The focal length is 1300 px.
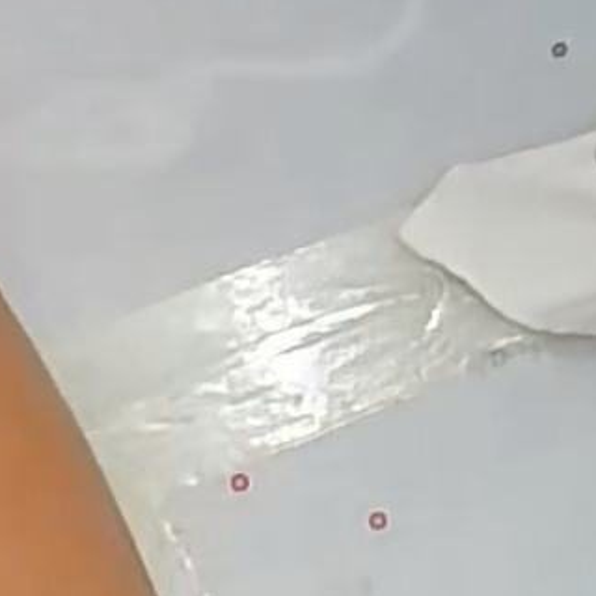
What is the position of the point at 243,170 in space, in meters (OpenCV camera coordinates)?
(-0.013, -0.030, 0.310)

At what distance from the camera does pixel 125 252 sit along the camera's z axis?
0.995 feet

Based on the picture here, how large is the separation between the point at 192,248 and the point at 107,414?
1.74 inches

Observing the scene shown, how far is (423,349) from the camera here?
29.0cm

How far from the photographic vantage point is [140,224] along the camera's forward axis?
12.05 inches

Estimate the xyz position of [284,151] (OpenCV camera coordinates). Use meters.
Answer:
(-0.003, -0.035, 0.313)

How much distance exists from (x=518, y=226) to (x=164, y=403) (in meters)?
0.091

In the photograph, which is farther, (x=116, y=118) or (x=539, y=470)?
(x=116, y=118)

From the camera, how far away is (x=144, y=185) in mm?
312

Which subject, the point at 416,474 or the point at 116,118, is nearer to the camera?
the point at 416,474

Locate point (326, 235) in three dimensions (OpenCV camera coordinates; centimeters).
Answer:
(0.7, -1.4, 30.4)

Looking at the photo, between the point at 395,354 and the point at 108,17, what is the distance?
0.116 metres

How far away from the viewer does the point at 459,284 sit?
0.296 metres

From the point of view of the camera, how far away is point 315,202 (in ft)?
1.005

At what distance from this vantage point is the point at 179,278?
300mm

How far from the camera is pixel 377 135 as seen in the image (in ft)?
1.035

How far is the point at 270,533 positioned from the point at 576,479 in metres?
0.066

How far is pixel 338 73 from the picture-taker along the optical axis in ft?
1.066

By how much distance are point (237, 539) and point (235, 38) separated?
12.6 cm

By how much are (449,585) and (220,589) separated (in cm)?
4.8

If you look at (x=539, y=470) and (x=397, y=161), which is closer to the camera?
(x=539, y=470)
